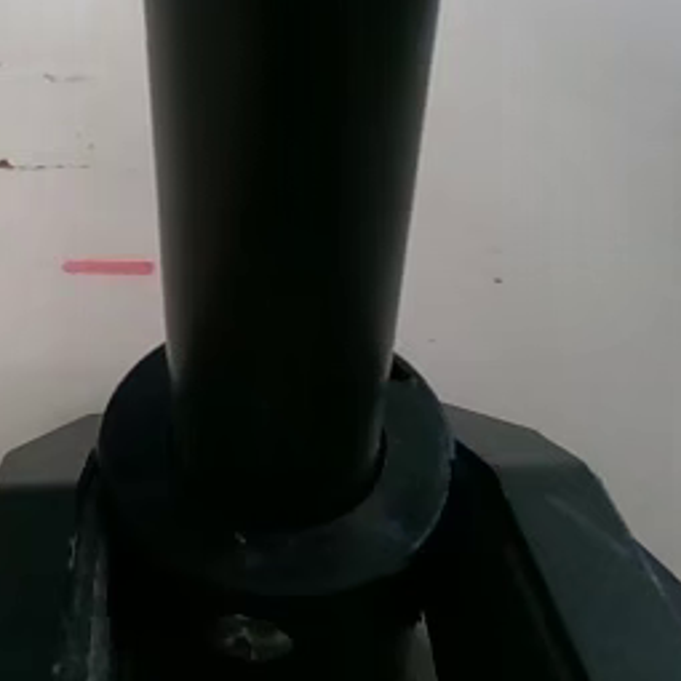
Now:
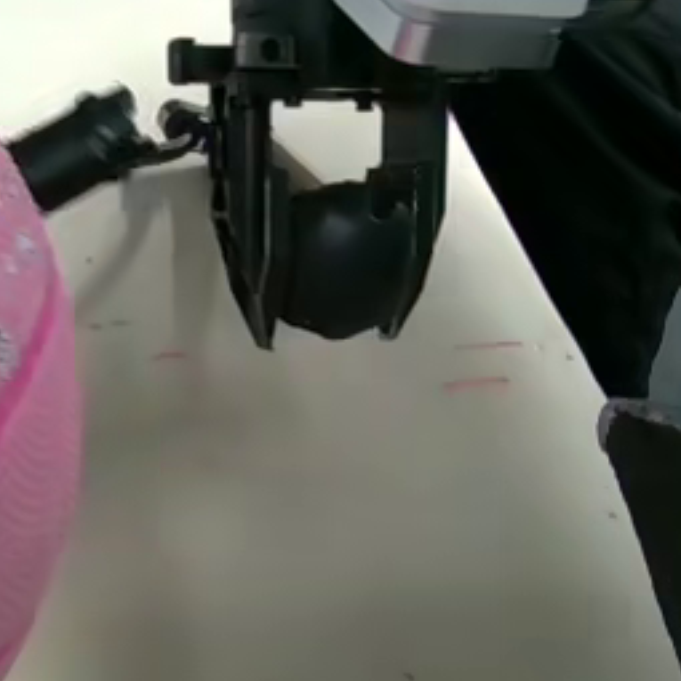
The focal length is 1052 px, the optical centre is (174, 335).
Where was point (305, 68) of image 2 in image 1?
out of view
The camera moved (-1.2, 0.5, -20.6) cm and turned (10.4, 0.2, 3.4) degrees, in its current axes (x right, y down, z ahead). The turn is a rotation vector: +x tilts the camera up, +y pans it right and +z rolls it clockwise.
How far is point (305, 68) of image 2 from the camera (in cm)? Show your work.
Same point in image 1: out of view, so can't triangulate
Depth ≈ 26.2 cm
